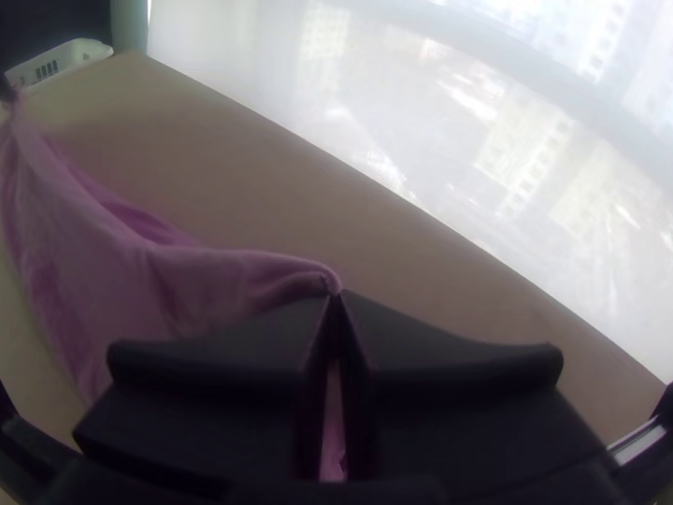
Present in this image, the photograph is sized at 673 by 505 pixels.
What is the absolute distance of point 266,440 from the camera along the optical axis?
0.116 feet

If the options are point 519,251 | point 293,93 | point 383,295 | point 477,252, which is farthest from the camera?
point 293,93

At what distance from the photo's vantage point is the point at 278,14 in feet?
1.72

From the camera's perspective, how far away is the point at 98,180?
279mm

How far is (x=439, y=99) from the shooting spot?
461mm

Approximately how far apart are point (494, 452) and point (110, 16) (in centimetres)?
184.5

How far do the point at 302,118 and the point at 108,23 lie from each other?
1351 millimetres

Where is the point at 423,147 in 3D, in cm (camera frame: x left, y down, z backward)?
(-15.6, -18.4, -53.4)

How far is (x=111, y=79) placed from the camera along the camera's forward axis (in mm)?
421

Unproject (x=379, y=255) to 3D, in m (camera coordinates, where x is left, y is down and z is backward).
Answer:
(-0.040, 0.003, -0.293)

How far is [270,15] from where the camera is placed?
53.4 cm

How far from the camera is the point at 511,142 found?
1.403 ft

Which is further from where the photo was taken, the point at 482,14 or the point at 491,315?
the point at 482,14

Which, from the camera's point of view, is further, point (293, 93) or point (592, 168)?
point (293, 93)

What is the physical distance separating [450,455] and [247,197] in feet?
0.99

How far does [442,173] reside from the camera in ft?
1.77

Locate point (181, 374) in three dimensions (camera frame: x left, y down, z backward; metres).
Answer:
(0.021, 0.017, -0.038)

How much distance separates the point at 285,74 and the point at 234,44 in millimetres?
189

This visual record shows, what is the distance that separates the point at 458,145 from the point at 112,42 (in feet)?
5.51

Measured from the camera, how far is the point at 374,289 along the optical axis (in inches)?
10.62

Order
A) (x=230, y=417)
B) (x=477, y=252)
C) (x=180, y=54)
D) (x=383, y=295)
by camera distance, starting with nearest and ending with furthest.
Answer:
(x=230, y=417) < (x=383, y=295) < (x=477, y=252) < (x=180, y=54)

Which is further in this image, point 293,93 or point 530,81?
point 293,93

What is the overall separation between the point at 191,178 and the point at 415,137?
392mm
